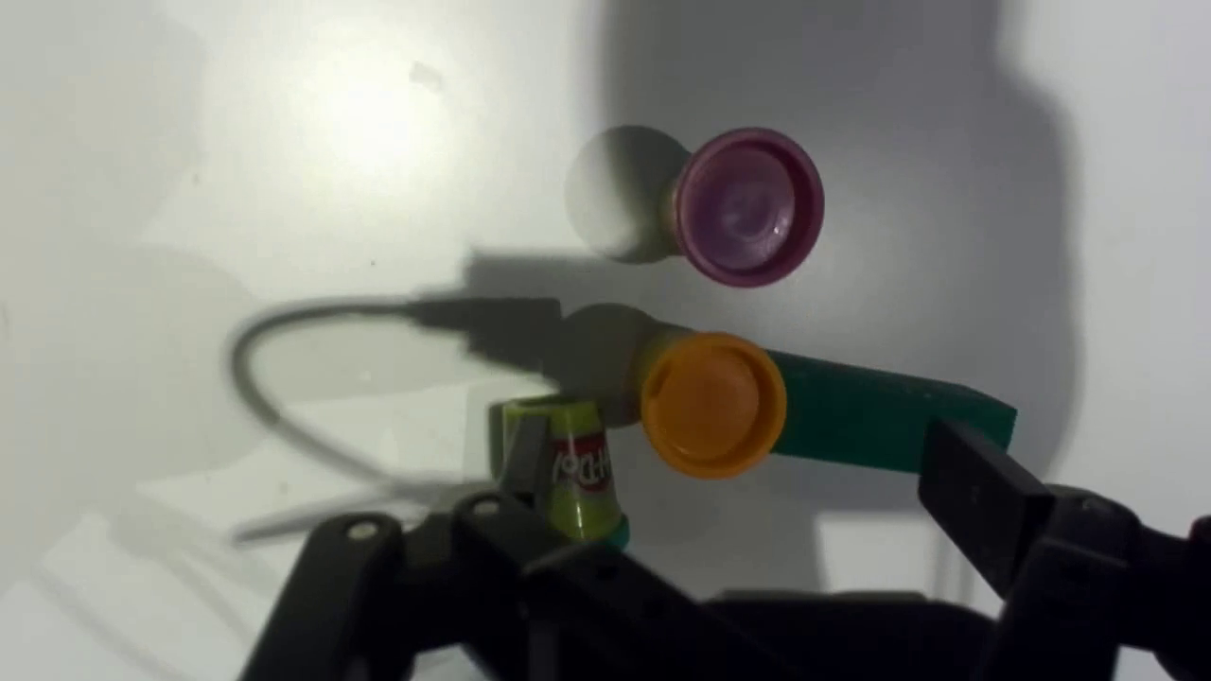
Prompt: Determine whether the orange-lidded tub is narrower than 0.1 metres.
Response: yes

Prompt: What's the range from the camera to the orange-lidded tub?
Response: approximately 0.244 metres

